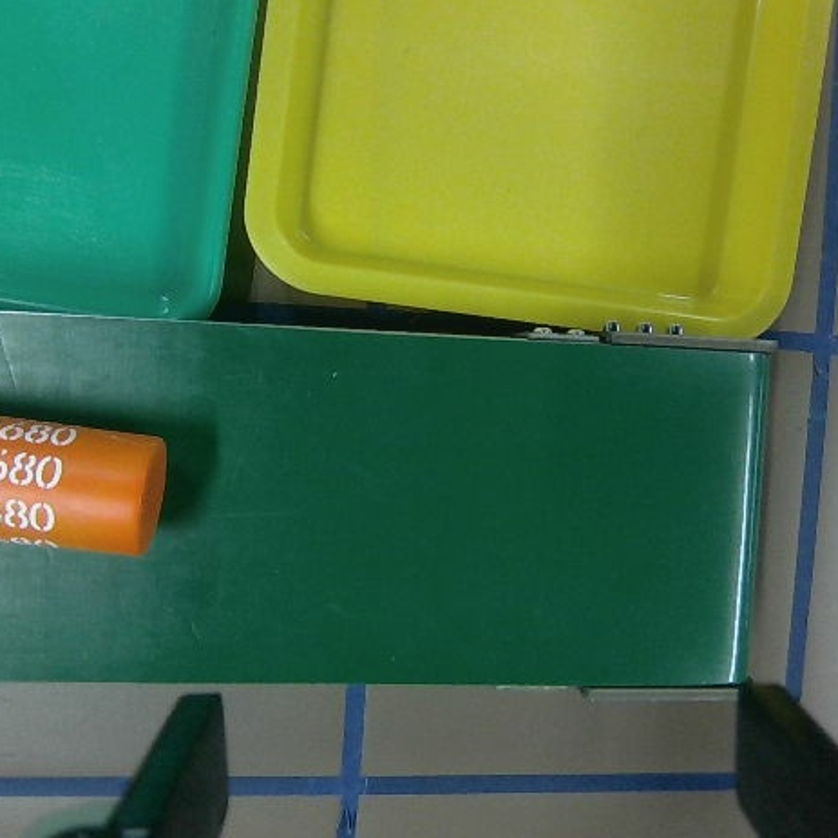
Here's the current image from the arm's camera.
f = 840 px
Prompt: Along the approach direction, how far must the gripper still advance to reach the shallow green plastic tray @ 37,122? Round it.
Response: Roughly 25cm.

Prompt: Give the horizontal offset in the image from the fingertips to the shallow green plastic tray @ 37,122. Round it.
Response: Left: 19cm.

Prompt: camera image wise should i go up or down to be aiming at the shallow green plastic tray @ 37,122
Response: Up.

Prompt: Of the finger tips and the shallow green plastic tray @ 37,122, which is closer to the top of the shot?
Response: The shallow green plastic tray @ 37,122.

